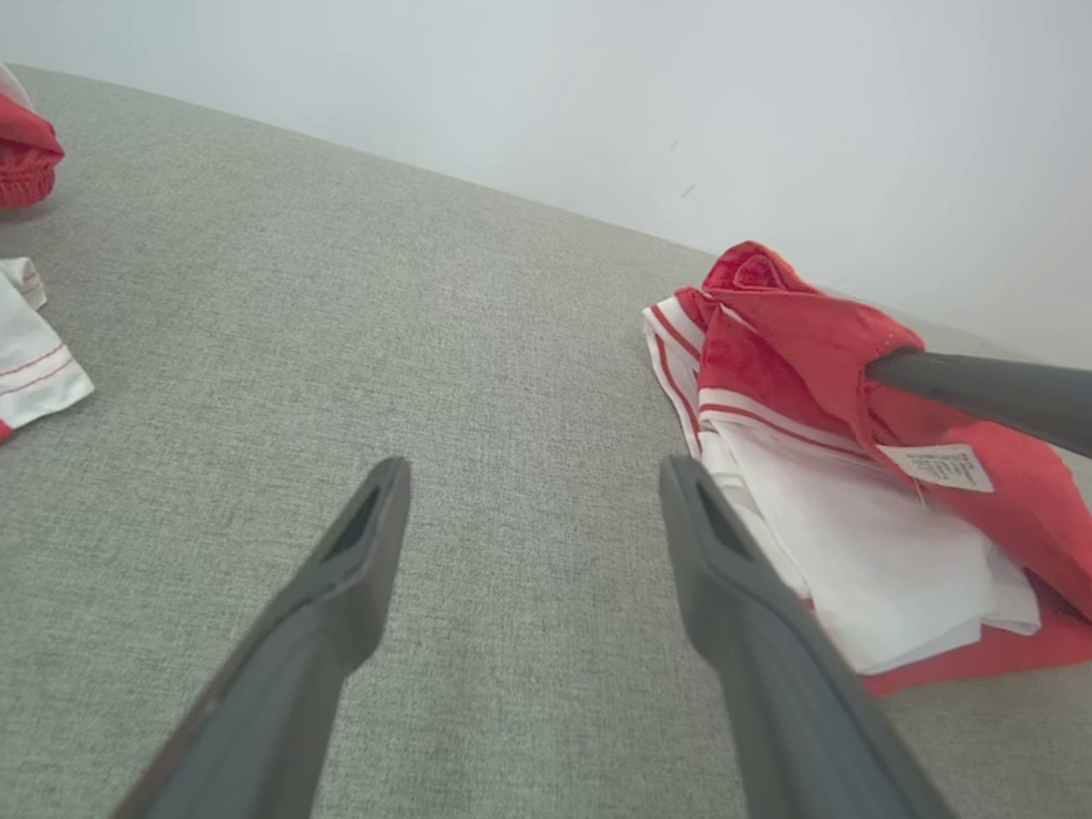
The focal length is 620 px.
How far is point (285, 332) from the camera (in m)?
0.249
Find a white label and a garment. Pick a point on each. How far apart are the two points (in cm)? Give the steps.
White label: pixel (947, 466), depth ≈ 22.0 cm
Garment: pixel (923, 563), depth ≈ 23.2 cm
Offset in the image plane ≈ 3.7 cm
Depth offset = 23.2 - 22.0 = 1.2 cm
Total distance = sqrt(offset in the image plane^2 + depth offset^2) = sqrt(3.7^2 + 1.2^2) = 3.9 cm
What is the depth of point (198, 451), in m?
0.203
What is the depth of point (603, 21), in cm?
51.6
